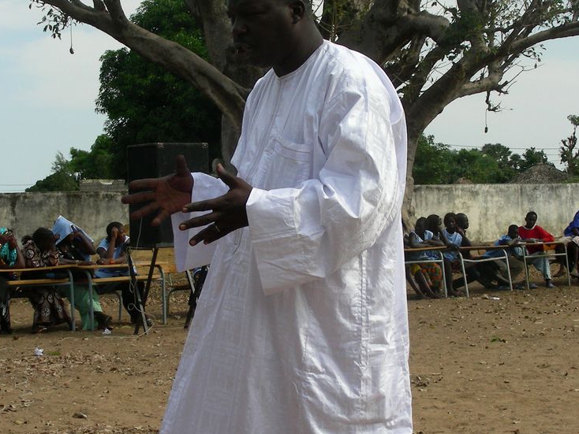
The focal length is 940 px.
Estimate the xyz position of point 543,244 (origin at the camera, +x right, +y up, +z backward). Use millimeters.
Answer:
(3828, -416, -14056)

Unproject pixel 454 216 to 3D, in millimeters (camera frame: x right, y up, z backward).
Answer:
(2564, 12, -14516)

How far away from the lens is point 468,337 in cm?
960

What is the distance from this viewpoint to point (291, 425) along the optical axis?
2.65 metres

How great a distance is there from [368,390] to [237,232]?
623mm

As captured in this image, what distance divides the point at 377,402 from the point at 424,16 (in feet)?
38.2

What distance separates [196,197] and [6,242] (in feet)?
26.3

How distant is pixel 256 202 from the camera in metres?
2.53

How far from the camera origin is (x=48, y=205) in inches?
666

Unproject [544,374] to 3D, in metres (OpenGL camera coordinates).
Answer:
(2.02, -1.25, -7.39)

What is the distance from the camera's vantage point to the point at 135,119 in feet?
87.3

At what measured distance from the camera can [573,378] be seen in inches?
281

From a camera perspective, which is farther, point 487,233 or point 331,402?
point 487,233

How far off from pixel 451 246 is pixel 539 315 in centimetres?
222

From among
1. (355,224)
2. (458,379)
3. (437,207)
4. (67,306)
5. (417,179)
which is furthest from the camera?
(417,179)

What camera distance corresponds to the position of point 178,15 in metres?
25.6

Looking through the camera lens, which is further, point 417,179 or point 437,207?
point 417,179

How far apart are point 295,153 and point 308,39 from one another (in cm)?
39

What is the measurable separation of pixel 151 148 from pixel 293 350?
27.4 ft

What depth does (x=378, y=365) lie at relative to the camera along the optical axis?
2728 mm

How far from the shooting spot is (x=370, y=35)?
1376 cm

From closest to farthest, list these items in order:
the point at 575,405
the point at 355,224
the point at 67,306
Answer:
1. the point at 355,224
2. the point at 575,405
3. the point at 67,306

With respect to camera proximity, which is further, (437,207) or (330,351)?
(437,207)
